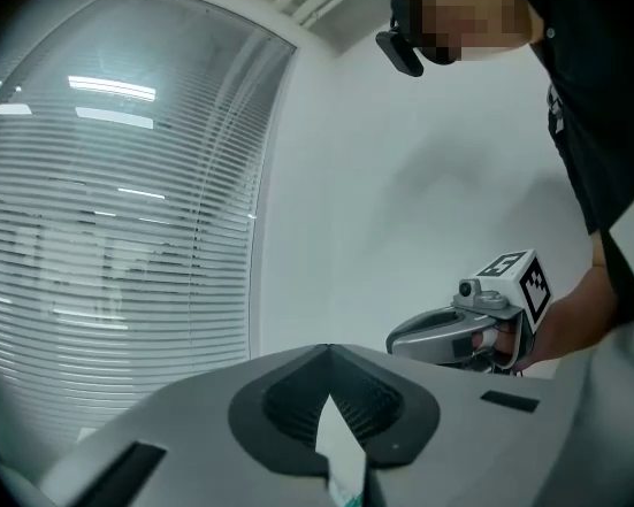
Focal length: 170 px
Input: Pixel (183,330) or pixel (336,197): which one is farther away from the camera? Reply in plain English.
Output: Pixel (336,197), it's more distant.
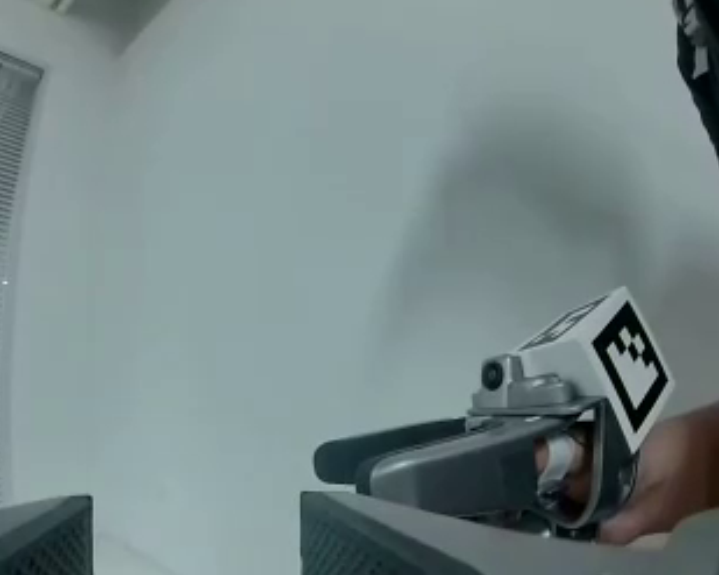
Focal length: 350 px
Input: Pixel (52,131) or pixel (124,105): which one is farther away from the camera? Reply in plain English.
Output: Pixel (124,105), it's more distant.
